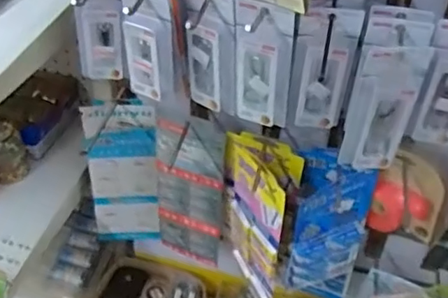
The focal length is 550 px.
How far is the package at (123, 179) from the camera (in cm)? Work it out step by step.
Edges: (117, 102), (132, 240)
True size ≈ 20.9 cm
Size in the image = sqrt((132 - 117)^2 + (240 - 102)^2) = 139 px
Distance = focal length * true size / size in the image = 550 * 20.9 / 139 = 82.7 cm
